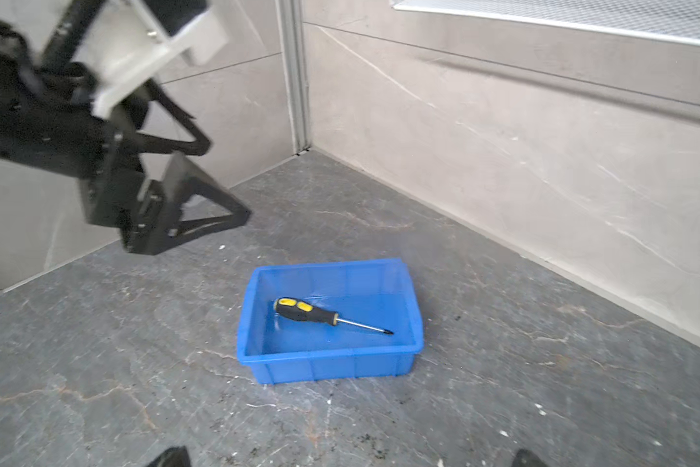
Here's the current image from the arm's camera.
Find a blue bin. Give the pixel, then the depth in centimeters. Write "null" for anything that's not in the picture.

(332, 370), 36.5 cm

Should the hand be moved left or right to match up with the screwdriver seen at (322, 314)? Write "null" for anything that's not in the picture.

Left

